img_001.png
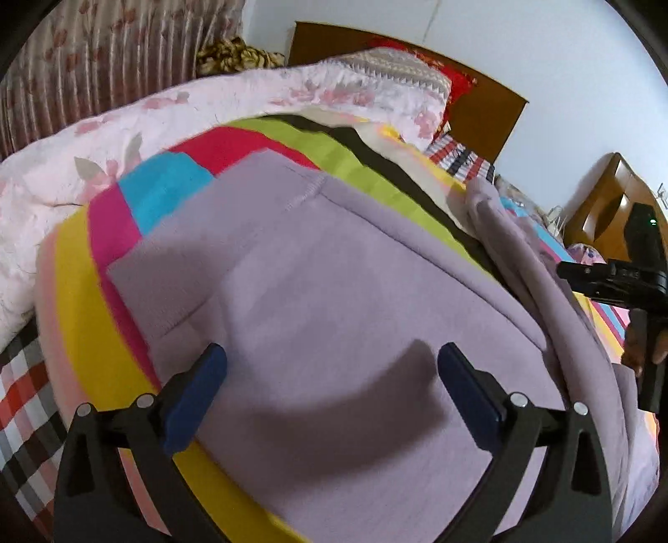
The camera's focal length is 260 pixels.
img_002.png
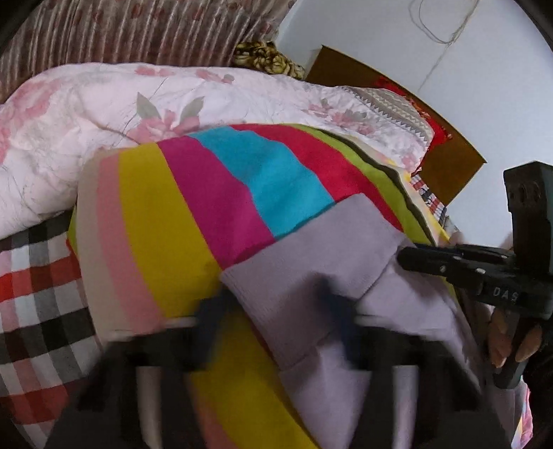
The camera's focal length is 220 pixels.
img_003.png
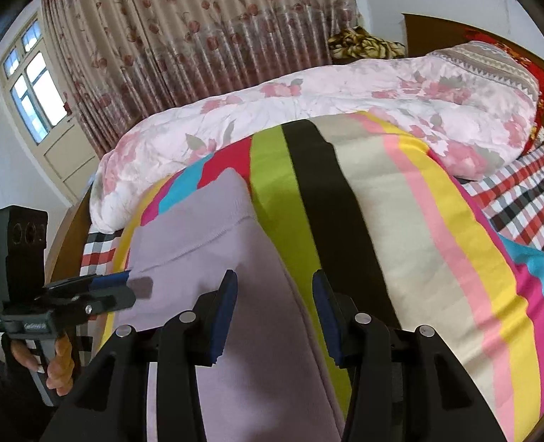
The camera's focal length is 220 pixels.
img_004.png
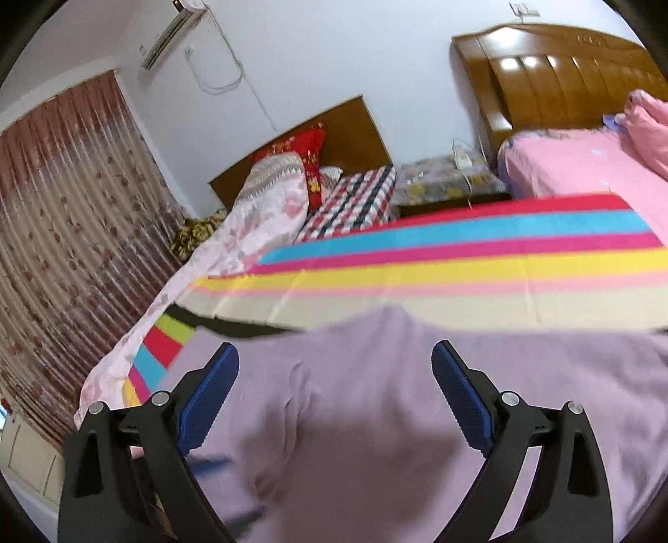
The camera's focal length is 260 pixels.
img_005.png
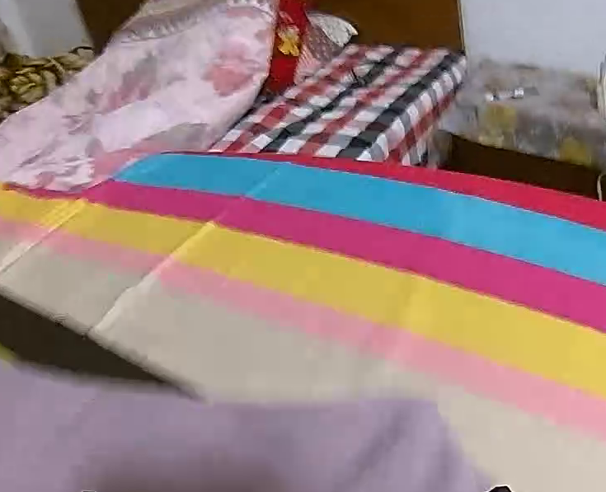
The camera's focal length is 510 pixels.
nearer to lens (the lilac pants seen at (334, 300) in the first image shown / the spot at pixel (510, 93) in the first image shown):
the lilac pants seen at (334, 300) in the first image shown
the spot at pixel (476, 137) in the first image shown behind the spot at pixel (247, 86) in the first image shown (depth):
40.2 cm
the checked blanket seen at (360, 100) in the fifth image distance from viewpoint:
110.5 cm
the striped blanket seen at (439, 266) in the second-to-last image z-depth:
31.0 cm
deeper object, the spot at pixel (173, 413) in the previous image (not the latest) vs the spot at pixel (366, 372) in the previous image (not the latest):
the spot at pixel (366, 372) in the previous image (not the latest)
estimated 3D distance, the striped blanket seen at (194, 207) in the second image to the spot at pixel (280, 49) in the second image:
218.6 cm
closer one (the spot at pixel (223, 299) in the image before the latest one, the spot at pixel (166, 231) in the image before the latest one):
the spot at pixel (223, 299) in the image before the latest one
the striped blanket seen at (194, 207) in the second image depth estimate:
13.0 cm
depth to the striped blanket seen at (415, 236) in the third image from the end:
16.2 cm
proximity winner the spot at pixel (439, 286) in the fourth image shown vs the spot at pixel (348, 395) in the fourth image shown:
the spot at pixel (348, 395) in the fourth image shown
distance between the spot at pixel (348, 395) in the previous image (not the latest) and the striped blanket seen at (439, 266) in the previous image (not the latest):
19.2 cm
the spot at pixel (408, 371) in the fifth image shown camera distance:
25.2 cm
